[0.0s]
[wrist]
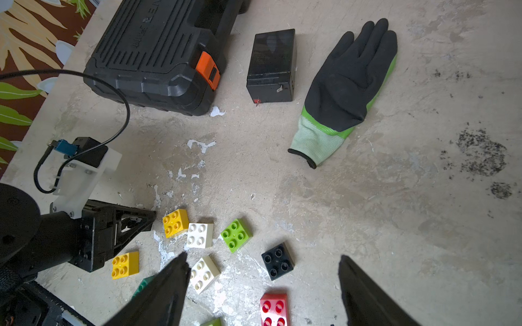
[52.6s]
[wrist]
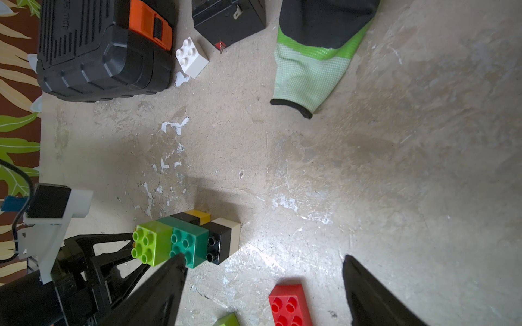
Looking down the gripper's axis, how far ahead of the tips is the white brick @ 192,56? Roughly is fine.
about 21cm

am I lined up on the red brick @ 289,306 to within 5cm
no

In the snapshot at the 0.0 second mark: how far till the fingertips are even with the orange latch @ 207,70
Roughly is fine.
about 28cm

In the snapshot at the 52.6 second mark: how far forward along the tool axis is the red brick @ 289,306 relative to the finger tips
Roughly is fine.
about 4cm

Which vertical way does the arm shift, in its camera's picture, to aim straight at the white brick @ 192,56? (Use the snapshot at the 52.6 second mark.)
up

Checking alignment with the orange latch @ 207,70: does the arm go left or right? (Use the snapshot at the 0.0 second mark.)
left

